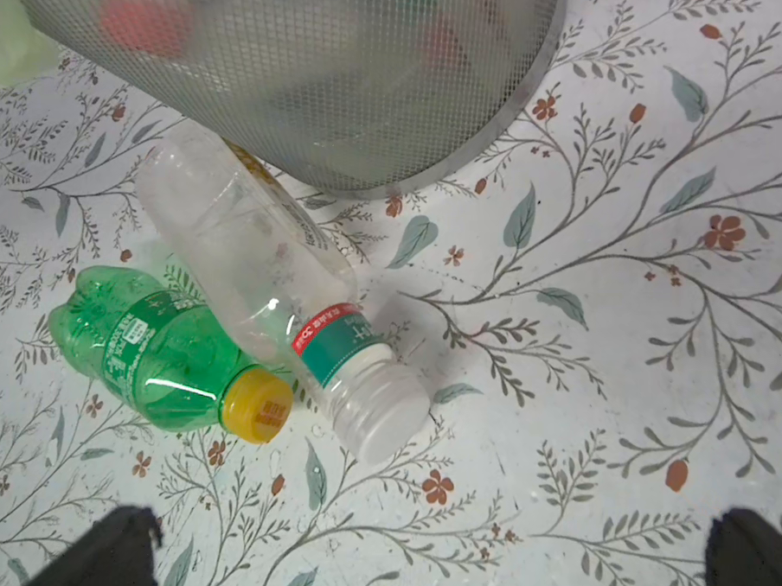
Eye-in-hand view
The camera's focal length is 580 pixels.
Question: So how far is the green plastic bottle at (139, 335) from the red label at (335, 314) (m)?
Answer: 0.106

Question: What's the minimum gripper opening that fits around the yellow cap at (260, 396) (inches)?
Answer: 1.2

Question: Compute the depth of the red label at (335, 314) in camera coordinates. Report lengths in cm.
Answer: 26.7

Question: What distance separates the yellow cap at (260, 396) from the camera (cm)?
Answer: 27.2

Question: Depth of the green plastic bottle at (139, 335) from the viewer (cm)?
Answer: 29.1

